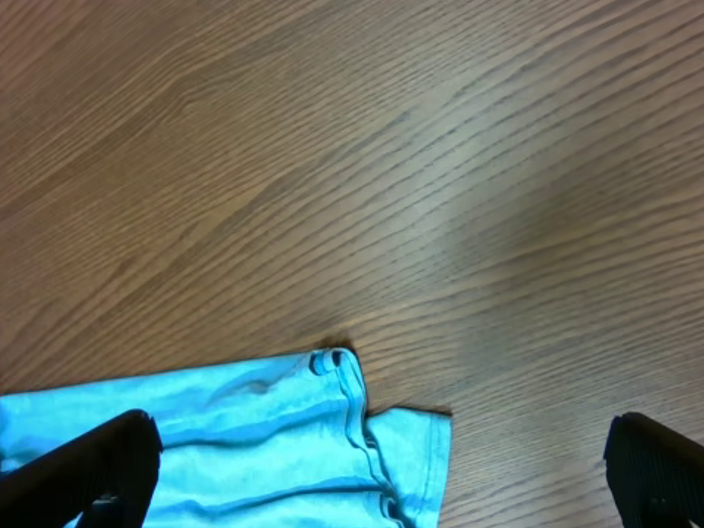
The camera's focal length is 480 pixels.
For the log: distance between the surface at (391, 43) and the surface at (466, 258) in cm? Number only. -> 15.6
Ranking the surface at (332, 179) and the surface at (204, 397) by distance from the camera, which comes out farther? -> surface at (204, 397)
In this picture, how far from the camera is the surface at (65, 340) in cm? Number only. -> 46.1
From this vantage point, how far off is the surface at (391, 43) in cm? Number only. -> 32.4
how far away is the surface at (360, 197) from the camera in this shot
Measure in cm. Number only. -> 35.1
